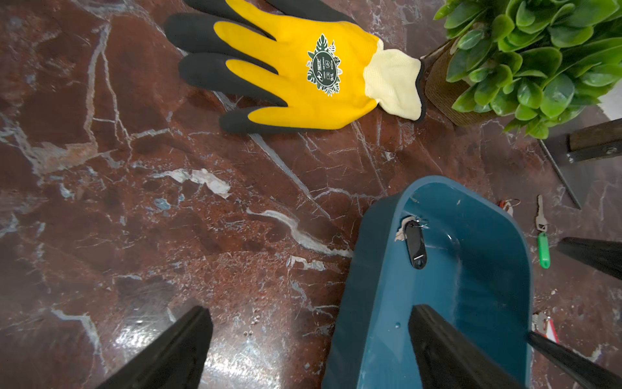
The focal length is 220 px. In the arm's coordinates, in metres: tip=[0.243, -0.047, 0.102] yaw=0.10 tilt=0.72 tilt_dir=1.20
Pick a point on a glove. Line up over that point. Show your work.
Glove: pixel (320, 68)
Going straight down, the gripper lands at: (268, 276)
Gap right in the picture ≈ 0.038 m
Gap up in the picture ≈ 0.171 m
Picture right, in the arm's axes = (cos(yaw), sin(yaw)) = (cos(0.10), sin(0.10)) = (0.995, 0.100)
Picture up, in the arm's axes = (-sin(yaw), cos(yaw)) = (-0.100, 0.995)
Move = gap right × picture right + gap up × picture up = 0.038 × (0.995, 0.100) + 0.171 × (-0.100, 0.995) = (0.021, 0.174) m
Goal = tip + move = (0.243, -0.047) + (0.021, 0.174) = (0.264, 0.127) m
Distance to move = √(0.021² + 0.174²) = 0.175 m
Lined up already (within 0.02 m)? 0.175 ≥ 0.02, so no
